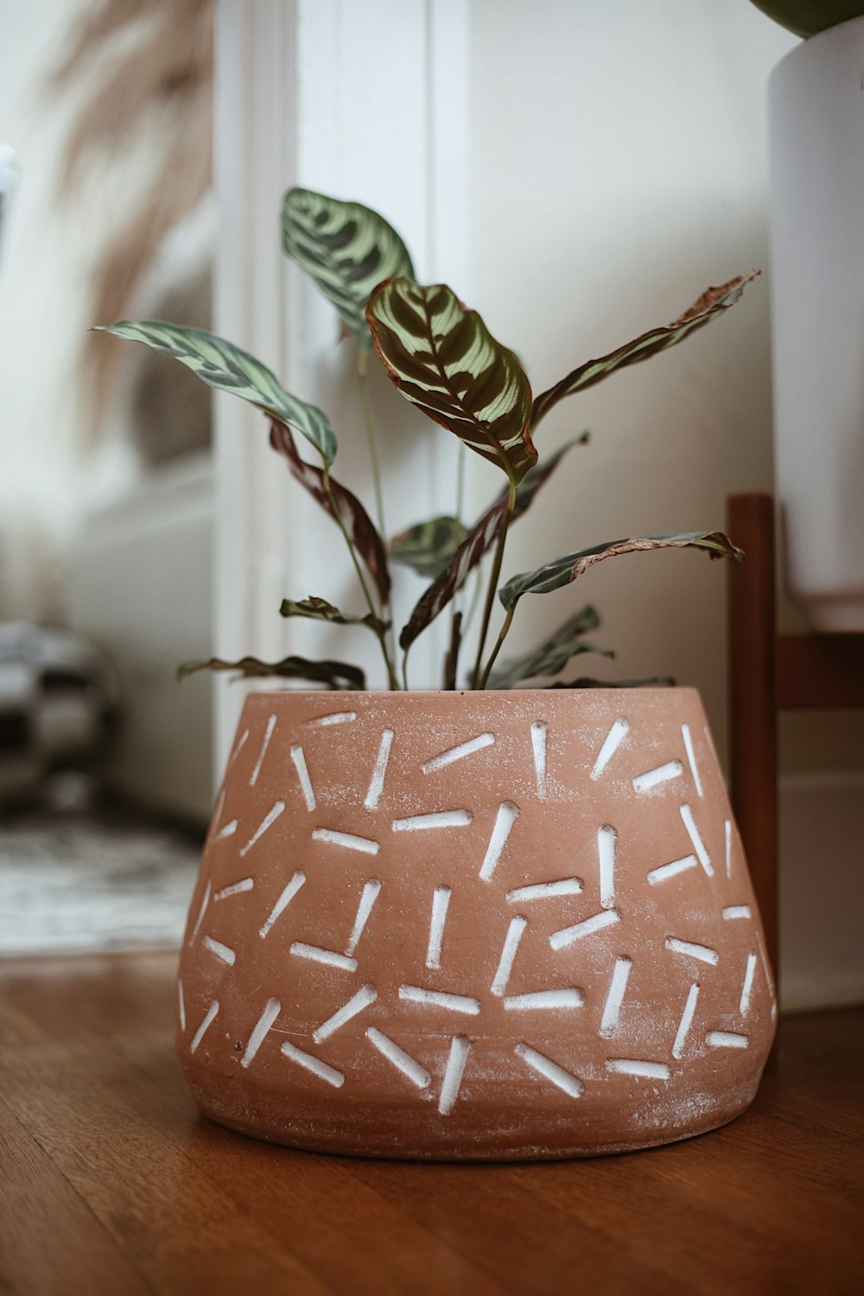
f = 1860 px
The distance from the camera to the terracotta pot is 56.9 centimeters.
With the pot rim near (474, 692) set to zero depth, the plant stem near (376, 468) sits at 14.9 centimeters.
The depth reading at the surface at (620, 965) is 57.6 centimeters.
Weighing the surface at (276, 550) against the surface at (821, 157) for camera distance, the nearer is the surface at (821, 157).
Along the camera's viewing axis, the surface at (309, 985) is 57.5 centimeters out.
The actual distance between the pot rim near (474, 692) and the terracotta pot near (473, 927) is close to 7.3 centimeters.
